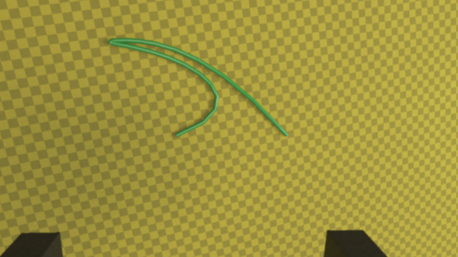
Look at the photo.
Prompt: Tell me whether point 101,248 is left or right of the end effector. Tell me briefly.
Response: Left for point 101,248.

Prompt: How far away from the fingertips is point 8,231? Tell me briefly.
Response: Something like 27.5 cm.

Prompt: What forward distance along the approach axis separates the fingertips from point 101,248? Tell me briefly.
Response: Point 101,248: 19.0 cm.

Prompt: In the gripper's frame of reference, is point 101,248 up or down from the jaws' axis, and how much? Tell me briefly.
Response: A correction of 13.7 cm down.

